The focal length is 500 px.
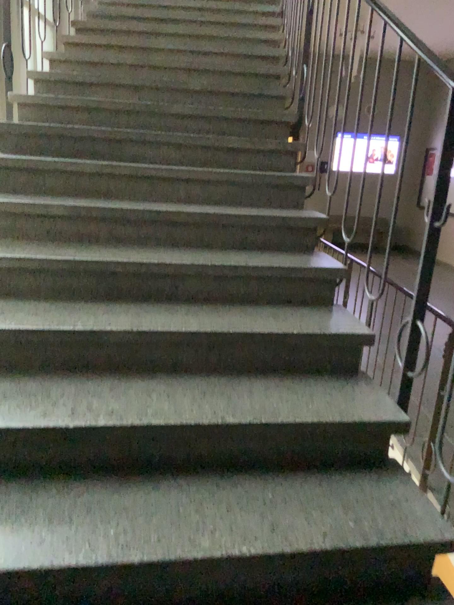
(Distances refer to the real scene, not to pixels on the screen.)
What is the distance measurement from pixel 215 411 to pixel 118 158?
1524mm

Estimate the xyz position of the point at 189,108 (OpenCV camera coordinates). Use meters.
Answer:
(-0.22, -1.12, 3.01)

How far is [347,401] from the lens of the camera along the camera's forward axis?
1.55m

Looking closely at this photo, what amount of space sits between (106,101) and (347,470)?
2507 mm

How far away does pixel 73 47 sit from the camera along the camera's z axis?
368cm

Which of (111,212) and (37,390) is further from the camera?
(111,212)

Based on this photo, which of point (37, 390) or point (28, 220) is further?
point (28, 220)

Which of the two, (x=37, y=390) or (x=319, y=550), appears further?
(x=37, y=390)

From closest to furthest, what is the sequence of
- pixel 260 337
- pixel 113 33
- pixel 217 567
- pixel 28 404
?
pixel 217 567
pixel 28 404
pixel 260 337
pixel 113 33

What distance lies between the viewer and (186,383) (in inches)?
63.7

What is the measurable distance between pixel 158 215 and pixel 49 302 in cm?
61

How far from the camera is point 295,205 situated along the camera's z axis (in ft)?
7.97

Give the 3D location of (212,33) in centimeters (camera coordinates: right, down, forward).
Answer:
(-10, -200, 381)

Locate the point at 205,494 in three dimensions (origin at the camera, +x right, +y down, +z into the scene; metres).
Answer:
(-0.05, 0.52, 1.32)

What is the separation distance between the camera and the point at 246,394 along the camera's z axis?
155cm

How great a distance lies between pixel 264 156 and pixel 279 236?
67cm

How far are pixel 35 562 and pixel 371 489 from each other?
879 mm

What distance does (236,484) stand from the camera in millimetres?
1371

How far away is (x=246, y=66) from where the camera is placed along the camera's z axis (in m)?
3.45

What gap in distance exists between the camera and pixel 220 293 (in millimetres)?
1919

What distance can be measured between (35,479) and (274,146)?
208 cm

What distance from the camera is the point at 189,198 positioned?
7.70 ft

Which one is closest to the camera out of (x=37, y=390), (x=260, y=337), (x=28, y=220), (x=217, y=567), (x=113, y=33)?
(x=217, y=567)
